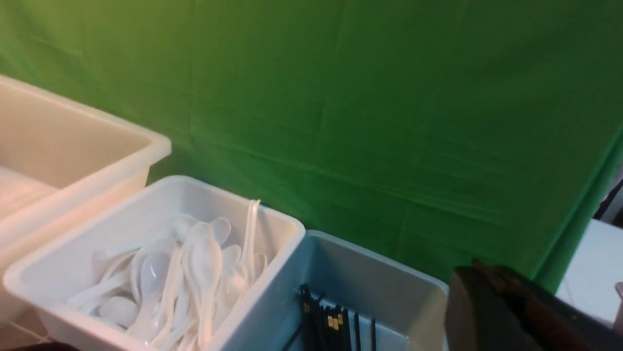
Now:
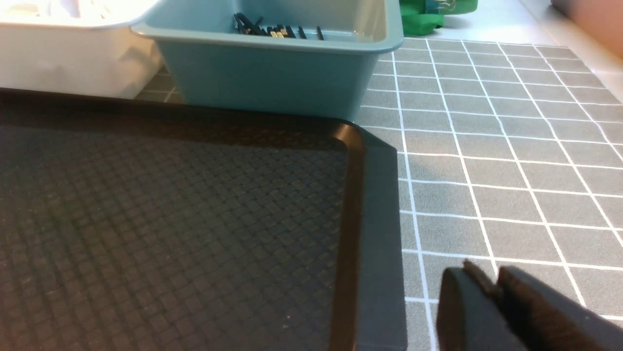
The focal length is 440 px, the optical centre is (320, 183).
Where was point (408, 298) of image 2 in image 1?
out of view
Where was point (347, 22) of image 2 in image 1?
[404, 323]
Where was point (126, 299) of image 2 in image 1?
out of view
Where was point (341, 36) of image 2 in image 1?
[393, 339]
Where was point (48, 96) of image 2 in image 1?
out of view
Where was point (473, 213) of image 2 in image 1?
out of view
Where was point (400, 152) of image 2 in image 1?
out of view
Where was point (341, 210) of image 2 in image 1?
out of view
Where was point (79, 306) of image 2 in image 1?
out of view
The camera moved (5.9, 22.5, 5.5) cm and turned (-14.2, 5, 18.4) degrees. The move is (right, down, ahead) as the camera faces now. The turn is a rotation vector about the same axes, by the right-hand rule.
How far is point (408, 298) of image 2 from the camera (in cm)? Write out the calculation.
Match in image 1: out of view, so can't triangulate
Estimated depth ≈ 28.5 cm
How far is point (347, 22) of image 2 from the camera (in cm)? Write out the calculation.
Match in image 1: (404, 323)
Lens distortion: small
Without the rotation = (404, 323) rotated by (14.2, -5, -18.4) degrees = (384, 185)
Shift in y = 185 - 22 = 163 px
Pixels from centre = 185 - 183 = 2 px
Depth = (focal length * move down - pixels from centre * move ahead) / shift = (440 * 22.5 - 2 * 5.5) / 163 = (9900 - 11) / 163 = 9889 / 163 = 60.7 cm
